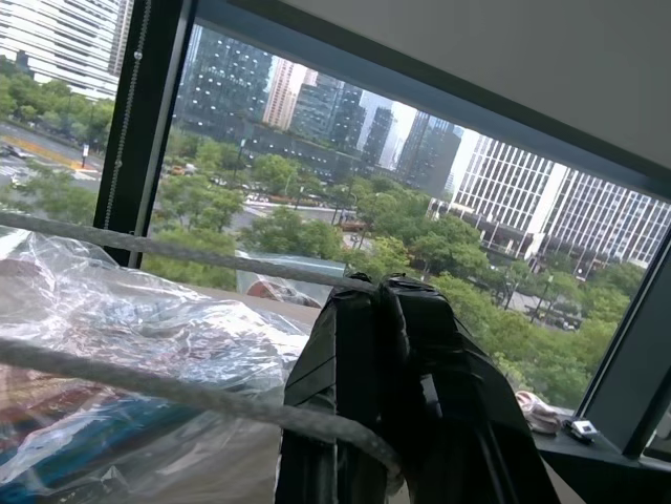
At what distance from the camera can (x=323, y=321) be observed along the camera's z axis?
80 millimetres

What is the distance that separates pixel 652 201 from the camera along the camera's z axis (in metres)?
0.93

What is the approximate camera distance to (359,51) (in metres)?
0.65

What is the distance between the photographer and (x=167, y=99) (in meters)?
0.63

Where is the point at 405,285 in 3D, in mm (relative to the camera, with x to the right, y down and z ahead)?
(15, 7, 84)

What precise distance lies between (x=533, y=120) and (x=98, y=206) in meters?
0.77

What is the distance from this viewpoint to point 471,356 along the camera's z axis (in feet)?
0.21

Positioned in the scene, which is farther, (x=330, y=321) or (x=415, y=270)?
(x=415, y=270)

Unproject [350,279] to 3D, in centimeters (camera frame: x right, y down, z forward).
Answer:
(0.4, 0.6, 8.8)

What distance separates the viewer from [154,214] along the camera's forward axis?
72.6cm

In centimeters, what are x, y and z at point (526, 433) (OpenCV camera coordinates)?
(2.9, 2.7, 6.0)

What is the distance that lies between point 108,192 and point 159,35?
246 mm

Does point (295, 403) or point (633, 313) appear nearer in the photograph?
point (295, 403)

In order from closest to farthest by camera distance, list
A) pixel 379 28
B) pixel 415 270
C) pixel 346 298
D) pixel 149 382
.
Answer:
pixel 149 382 → pixel 346 298 → pixel 379 28 → pixel 415 270

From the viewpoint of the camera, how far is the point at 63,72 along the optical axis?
637 mm

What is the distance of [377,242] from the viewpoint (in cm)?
85.7

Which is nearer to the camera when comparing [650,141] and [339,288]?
[339,288]

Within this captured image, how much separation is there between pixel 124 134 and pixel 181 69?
13.9 cm

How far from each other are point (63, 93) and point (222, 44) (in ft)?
0.86

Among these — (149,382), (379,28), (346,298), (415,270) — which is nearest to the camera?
(149,382)

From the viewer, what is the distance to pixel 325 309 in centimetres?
8.3

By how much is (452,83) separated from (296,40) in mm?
268

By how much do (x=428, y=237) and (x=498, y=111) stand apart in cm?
27.6
